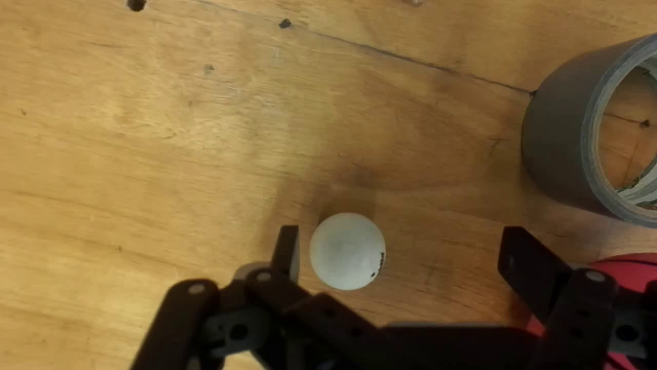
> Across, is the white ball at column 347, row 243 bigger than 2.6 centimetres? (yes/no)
Yes.
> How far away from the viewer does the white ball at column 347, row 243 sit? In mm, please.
188 millimetres.
